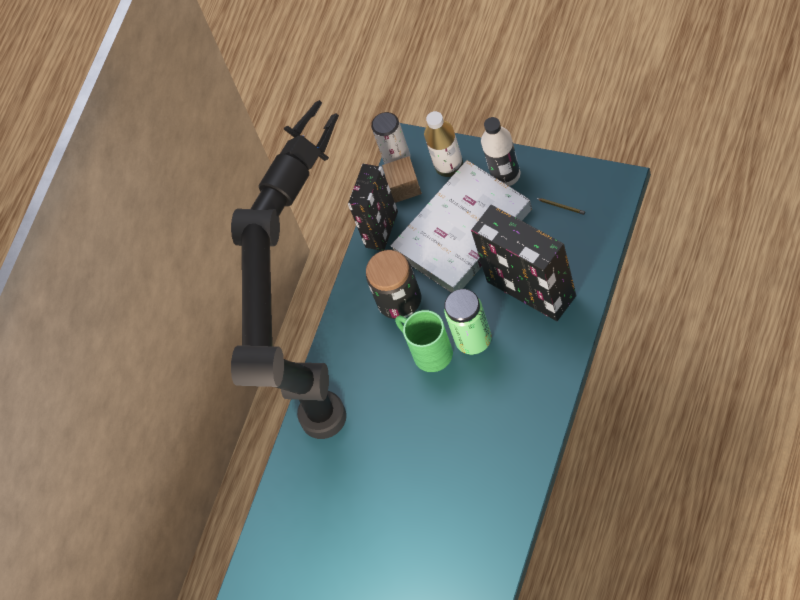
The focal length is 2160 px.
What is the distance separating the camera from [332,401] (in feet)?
12.82

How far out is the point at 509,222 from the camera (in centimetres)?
382.9

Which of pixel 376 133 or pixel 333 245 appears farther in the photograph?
pixel 333 245

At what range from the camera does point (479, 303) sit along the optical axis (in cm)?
383.6

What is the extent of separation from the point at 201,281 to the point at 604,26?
50.03 inches

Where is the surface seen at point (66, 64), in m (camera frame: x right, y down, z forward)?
(-0.816, -0.576, 5.281)

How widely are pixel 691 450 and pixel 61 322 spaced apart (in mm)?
1420

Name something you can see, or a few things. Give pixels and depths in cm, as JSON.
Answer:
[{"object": "book", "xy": [452, 223], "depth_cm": 403.9}, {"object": "bottle", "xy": [500, 152], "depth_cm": 399.1}]

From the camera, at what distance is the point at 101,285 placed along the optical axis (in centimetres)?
391.4

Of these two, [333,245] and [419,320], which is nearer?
[419,320]

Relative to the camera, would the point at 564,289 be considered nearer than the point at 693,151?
Yes

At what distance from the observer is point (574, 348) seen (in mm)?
3908

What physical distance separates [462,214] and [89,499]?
879 mm

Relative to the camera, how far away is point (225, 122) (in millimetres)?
4301

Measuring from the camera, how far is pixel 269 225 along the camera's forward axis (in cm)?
377.0

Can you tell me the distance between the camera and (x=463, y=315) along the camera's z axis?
382.4cm

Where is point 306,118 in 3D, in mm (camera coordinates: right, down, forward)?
(-168, -326, 3872)

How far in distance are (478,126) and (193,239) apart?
0.96 meters
